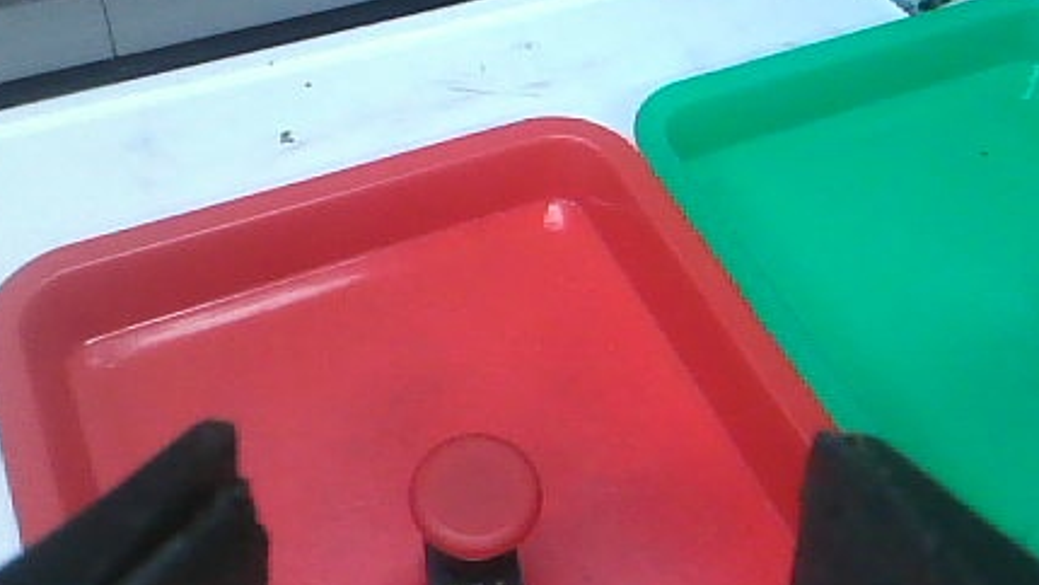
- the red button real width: 3.7 cm
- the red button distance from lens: 33.9 cm
